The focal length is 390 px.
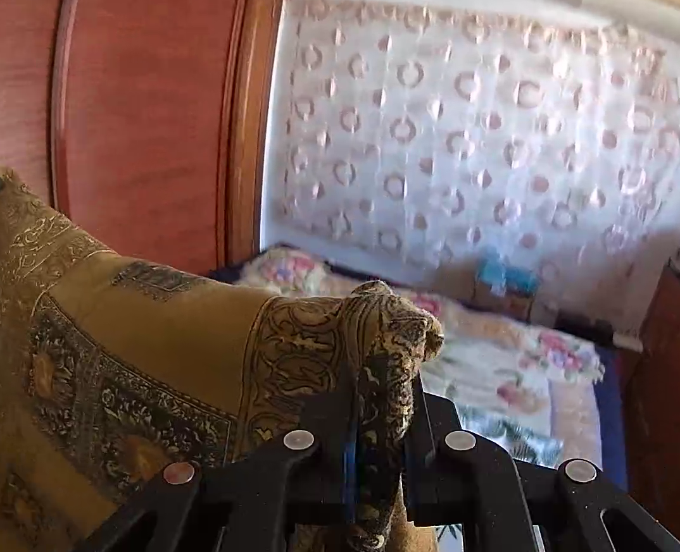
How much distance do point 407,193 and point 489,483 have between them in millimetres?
2188

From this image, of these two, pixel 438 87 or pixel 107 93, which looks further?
pixel 438 87

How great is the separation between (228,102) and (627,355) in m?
2.227

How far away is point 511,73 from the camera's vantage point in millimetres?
1688

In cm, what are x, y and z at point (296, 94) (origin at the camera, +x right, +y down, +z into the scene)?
(-29.0, -112.8, 223.5)

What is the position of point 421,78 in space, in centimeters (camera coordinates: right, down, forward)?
(43.0, -108.6, 189.9)

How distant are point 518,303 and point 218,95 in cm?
169.8

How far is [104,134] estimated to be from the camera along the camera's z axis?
2.942 ft

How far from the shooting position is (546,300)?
77.31 inches

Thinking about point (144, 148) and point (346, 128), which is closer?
point (144, 148)

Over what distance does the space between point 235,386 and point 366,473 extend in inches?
2.33

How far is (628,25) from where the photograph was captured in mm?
1266

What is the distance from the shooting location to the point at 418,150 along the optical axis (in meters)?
2.049

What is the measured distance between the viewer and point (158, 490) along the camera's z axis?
6.3cm

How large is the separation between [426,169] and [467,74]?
22.96 inches

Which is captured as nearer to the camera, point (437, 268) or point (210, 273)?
point (210, 273)

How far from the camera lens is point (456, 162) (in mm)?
1985

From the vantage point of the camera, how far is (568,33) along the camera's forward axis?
1466mm

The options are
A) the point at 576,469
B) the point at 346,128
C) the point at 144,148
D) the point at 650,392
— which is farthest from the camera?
the point at 346,128

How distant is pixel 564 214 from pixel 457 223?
0.608 metres

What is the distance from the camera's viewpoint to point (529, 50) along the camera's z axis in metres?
1.601

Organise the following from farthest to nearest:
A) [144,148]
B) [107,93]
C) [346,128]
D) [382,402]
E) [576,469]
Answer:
[346,128]
[144,148]
[107,93]
[382,402]
[576,469]

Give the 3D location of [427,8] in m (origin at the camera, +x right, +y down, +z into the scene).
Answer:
(0.451, -1.483, 1.742)
